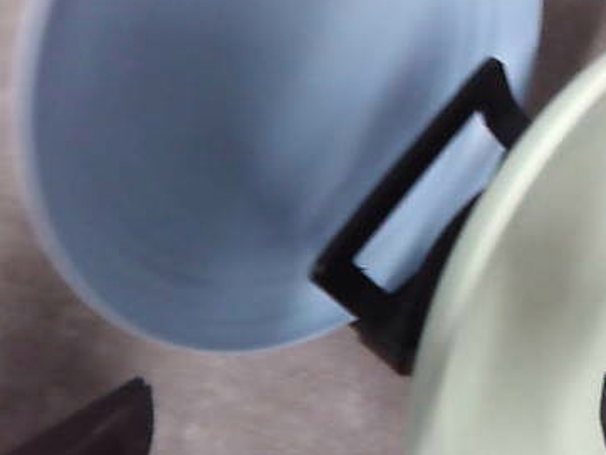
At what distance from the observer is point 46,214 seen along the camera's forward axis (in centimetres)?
21.8

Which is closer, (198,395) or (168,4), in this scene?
(168,4)

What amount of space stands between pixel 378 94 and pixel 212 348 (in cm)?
11.2

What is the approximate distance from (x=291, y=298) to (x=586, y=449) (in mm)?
129

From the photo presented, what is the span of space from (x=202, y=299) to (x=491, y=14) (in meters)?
0.152

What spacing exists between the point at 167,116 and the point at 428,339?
0.134 m

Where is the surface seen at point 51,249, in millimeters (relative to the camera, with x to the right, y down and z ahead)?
(-70, 6, 222)

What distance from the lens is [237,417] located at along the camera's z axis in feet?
1.107

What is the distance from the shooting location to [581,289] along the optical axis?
0.603ft

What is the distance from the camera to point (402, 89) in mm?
289

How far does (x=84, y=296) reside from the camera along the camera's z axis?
0.233m

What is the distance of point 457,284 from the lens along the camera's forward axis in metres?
0.140

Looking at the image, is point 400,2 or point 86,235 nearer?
point 86,235

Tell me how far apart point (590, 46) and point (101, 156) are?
0.742 ft

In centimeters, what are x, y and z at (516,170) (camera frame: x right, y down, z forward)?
(4.0, -1.1, 13.8)

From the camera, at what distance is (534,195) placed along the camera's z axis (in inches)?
5.87

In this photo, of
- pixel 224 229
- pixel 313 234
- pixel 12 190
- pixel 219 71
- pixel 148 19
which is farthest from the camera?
pixel 12 190

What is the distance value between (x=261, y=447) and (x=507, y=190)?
0.224m

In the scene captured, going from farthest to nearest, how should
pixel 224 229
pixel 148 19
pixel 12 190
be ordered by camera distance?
pixel 12 190 → pixel 224 229 → pixel 148 19

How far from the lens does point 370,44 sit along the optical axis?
0.280 m

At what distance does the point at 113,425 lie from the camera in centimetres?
11.0

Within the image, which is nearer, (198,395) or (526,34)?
(526,34)

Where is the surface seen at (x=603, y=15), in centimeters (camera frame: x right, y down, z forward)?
(13.9, -9.8, 34.1)
